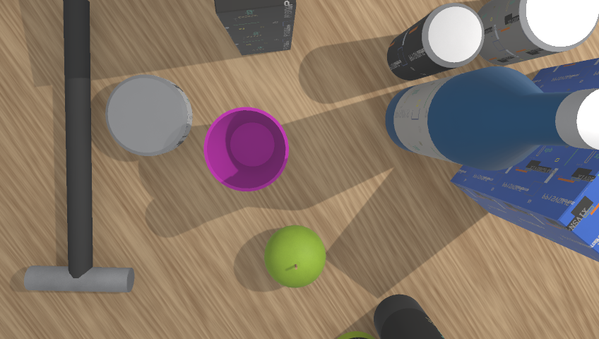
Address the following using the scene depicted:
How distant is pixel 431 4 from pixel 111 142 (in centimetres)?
38.8

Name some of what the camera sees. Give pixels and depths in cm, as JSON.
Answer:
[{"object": "bottle", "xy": [490, 119], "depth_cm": 29.0}, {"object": "cup", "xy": [246, 149], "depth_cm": 50.6}, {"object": "can", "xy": [535, 27], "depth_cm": 39.9}]

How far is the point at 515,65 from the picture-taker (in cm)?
51.2

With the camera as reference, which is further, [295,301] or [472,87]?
[295,301]

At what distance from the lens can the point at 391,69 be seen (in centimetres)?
49.9

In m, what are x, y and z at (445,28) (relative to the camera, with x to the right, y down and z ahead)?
(0.120, -0.116, 0.372)

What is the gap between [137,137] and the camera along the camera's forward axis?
470 millimetres

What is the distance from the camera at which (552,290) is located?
0.544 metres

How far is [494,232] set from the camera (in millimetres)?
533

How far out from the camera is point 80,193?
0.485 m

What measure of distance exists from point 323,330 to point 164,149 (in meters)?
0.281

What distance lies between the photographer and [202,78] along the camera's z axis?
0.500 m

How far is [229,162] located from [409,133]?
7.41 inches

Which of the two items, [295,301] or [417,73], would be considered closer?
[417,73]

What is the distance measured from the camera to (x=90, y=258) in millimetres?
501

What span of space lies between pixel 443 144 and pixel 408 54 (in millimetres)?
118

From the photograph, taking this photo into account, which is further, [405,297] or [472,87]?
[405,297]

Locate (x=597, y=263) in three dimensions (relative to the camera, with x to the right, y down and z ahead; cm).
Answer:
(35.8, 11.2, 54.2)
